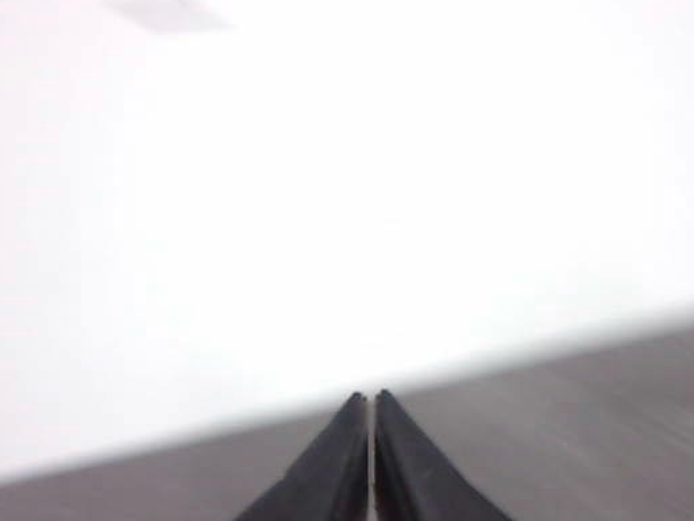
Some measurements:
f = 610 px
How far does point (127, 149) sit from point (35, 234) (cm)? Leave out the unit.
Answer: 12.9
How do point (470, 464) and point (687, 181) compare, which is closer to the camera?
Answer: point (470, 464)
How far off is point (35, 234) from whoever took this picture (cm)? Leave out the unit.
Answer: 65.7
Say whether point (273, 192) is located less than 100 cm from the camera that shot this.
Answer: Yes.
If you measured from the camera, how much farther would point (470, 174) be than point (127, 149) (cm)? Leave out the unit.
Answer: 12.4
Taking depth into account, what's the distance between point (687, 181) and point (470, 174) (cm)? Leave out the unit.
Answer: 36.1
